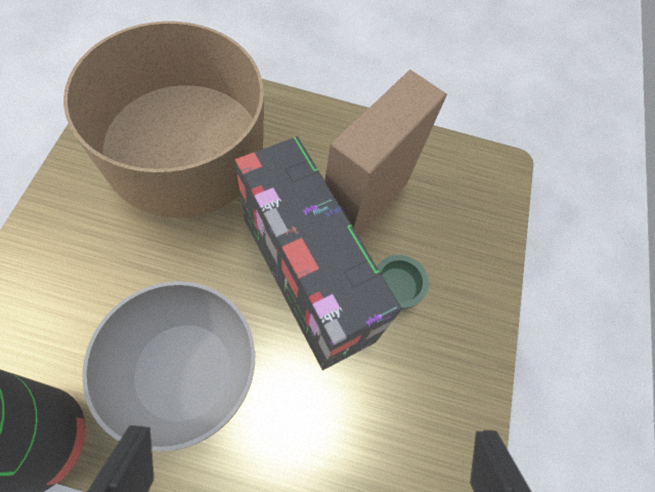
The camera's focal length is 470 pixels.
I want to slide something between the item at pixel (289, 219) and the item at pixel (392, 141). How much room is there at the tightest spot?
0.4 centimeters
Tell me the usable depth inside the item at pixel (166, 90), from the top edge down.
5.2 centimeters
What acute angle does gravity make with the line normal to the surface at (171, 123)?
0°
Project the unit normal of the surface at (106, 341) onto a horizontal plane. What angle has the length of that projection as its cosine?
12°
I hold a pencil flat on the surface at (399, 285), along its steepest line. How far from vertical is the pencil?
90°
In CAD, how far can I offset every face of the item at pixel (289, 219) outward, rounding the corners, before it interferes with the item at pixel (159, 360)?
2.8 centimeters
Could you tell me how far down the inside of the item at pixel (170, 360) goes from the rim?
3.2 centimeters
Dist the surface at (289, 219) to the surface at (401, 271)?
9.8 centimeters
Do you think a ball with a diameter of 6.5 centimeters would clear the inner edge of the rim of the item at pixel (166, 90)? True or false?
True
